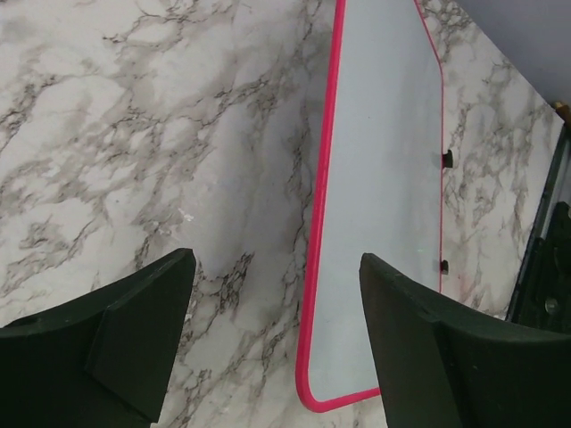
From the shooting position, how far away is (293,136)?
41.6 cm

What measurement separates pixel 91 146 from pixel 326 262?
0.26 meters

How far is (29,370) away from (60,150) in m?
0.32

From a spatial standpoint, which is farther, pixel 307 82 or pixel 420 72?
pixel 307 82

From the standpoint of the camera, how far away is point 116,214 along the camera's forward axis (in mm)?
327

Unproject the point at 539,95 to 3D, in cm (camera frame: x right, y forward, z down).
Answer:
(46.5, 63.9, -22.7)

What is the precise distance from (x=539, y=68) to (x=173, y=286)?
77.6cm

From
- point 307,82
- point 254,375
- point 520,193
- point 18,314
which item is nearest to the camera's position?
point 18,314

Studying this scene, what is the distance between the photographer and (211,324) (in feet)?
1.13

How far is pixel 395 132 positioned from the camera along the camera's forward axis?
318 millimetres

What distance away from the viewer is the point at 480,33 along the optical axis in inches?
23.53

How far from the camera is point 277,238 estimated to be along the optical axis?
388 millimetres

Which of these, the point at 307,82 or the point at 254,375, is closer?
the point at 254,375

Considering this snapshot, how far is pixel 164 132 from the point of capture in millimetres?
356

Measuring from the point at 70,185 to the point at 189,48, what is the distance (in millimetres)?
192

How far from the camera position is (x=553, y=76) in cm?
63.7

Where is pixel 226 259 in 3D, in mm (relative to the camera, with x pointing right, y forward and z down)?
(-64, 361, 43)

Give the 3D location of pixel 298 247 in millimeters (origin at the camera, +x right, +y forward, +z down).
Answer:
(12, 396, 33)

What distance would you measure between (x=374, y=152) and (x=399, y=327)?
7.79 inches

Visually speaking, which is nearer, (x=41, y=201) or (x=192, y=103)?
(x=41, y=201)

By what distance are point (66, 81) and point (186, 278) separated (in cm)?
29.8

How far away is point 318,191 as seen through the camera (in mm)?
209

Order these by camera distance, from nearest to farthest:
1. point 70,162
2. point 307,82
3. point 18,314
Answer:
point 18,314
point 70,162
point 307,82
